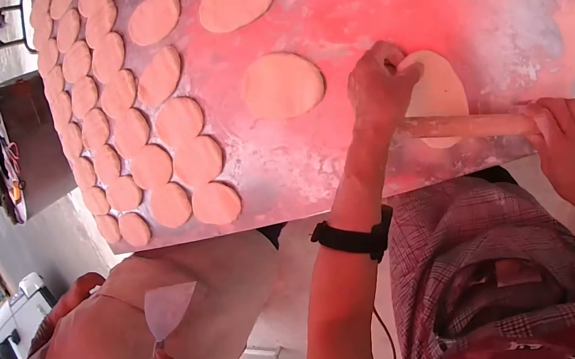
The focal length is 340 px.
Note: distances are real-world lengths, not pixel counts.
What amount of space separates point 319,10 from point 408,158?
0.242 meters

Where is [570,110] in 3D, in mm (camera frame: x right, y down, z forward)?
(305, -72, 273)

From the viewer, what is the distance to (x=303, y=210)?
1.840ft

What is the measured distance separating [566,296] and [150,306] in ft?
2.162

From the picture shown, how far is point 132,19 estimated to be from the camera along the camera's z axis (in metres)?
0.556

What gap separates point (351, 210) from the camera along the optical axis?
12.88 inches

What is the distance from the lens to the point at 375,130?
324mm

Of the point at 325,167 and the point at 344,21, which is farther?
the point at 325,167

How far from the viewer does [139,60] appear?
605mm

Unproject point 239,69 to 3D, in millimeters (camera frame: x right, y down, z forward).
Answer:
(-78, -160, 497)

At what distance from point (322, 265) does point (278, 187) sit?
23.1 centimetres

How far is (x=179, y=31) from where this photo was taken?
522mm

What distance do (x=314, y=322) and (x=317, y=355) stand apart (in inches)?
1.38

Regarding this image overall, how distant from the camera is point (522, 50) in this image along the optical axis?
32.7cm

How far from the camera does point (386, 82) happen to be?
0.330 m

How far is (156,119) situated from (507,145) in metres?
0.609

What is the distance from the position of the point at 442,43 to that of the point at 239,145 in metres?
0.346

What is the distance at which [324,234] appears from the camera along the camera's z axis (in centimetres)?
33.3

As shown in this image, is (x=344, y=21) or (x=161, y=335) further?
(x=161, y=335)

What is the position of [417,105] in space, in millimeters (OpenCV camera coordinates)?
(163, -94, 402)
